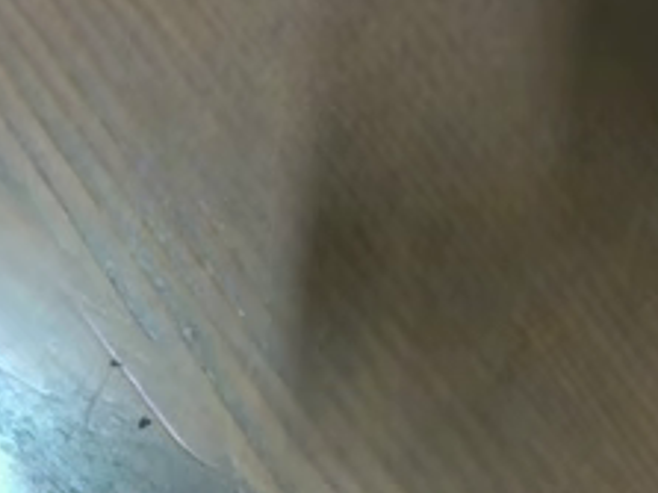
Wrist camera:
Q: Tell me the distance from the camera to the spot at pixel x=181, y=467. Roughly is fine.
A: Estimated at 25 cm.
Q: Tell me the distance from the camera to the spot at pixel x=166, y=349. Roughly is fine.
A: Estimated at 25 cm.
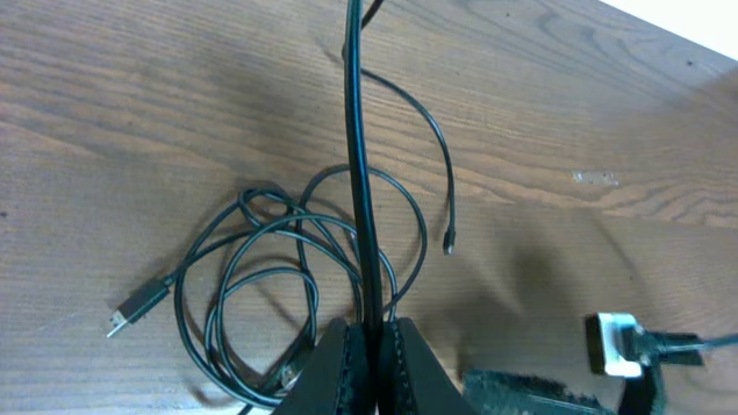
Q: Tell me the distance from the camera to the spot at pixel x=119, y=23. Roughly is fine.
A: Estimated at 28 cm.
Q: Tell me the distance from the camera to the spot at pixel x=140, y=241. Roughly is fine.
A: Estimated at 26 cm.
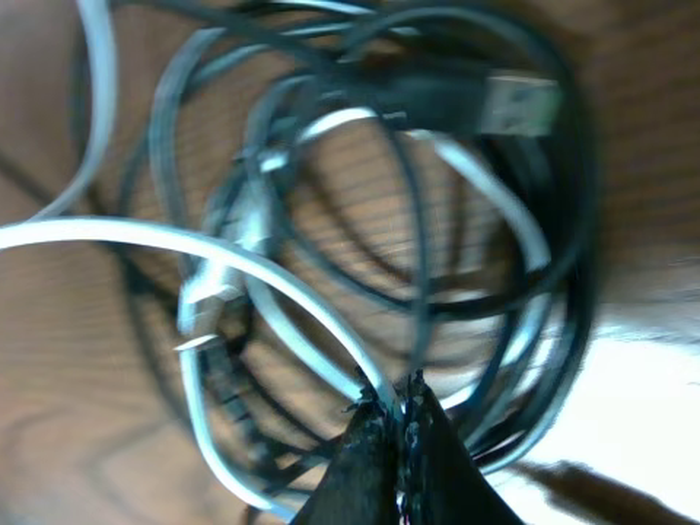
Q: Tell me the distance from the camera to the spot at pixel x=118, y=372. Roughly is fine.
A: Estimated at 23 cm.
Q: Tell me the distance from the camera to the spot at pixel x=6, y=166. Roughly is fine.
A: Estimated at 24 cm.
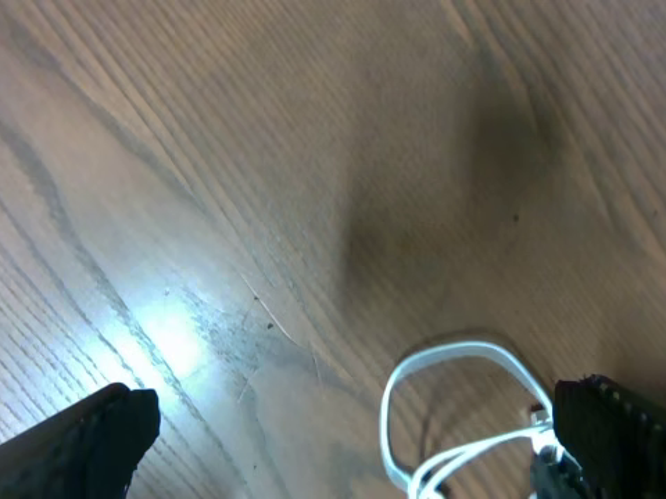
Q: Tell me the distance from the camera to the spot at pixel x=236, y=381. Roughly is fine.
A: Estimated at 25 cm.
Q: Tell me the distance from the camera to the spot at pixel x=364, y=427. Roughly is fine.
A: Estimated at 26 cm.
